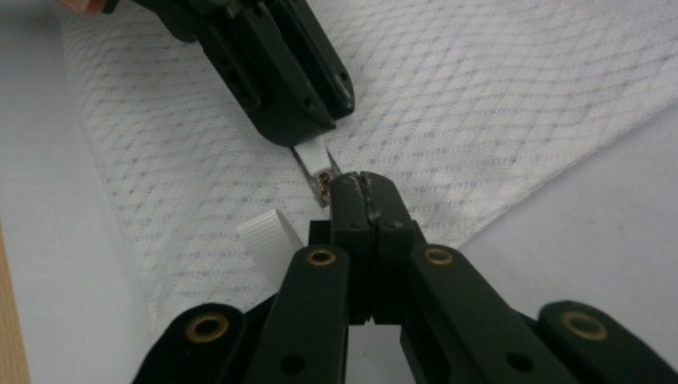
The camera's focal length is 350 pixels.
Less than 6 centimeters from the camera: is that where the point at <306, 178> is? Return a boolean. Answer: false
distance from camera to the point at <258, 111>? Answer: about 11 centimeters
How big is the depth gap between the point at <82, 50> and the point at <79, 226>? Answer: about 3 centimeters
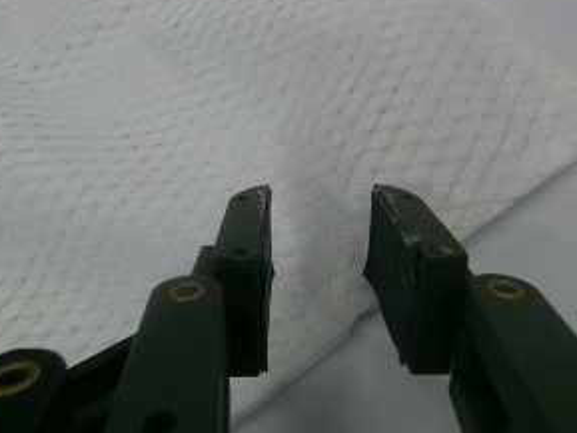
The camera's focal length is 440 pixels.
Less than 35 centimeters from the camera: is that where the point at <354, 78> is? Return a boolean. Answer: true
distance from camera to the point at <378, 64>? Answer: about 14 centimeters
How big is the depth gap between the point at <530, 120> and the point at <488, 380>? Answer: about 6 centimeters
